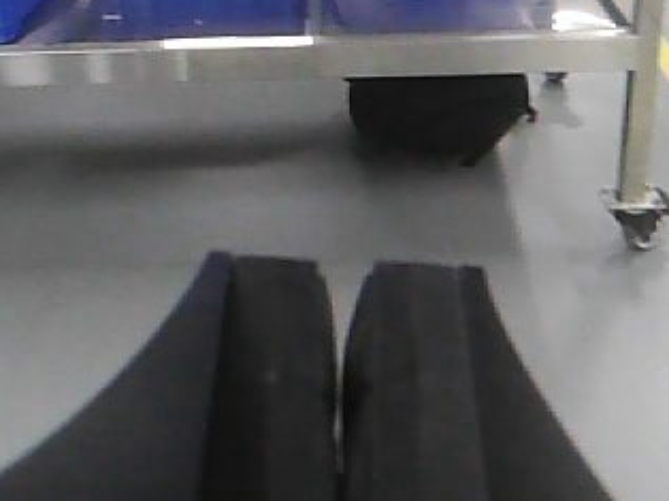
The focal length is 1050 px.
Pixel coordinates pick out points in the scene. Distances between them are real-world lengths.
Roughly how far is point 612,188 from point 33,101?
4.180 ft

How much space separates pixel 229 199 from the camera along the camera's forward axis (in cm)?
194.1

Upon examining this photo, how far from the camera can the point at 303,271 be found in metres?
0.118

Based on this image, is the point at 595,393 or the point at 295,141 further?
the point at 295,141

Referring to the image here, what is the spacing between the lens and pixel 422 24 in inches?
63.98

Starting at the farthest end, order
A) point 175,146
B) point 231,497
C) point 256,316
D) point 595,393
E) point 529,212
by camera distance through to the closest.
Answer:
point 175,146 → point 529,212 → point 595,393 → point 256,316 → point 231,497

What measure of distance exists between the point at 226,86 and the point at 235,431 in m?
2.315

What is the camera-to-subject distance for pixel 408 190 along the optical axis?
6.391 ft

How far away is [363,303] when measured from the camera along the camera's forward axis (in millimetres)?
113

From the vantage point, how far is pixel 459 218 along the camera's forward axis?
186.3cm

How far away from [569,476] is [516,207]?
5.994 feet

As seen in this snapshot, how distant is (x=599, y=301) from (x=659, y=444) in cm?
30.2

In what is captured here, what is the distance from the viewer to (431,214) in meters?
1.880

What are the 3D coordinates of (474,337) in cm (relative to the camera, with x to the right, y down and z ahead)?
(1.3, 0.8, 10.2)

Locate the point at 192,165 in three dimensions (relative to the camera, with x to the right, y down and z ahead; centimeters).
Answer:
(-27.2, -16.4, 204.9)

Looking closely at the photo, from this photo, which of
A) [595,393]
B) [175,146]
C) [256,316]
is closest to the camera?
[256,316]

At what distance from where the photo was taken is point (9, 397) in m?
1.506

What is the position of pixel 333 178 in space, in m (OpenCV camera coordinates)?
(0.000, -0.136, 1.994)

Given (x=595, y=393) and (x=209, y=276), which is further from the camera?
(x=595, y=393)

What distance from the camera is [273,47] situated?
5.130ft

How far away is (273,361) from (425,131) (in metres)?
1.961

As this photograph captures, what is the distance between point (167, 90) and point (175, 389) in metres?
2.311

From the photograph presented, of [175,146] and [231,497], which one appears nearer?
[231,497]
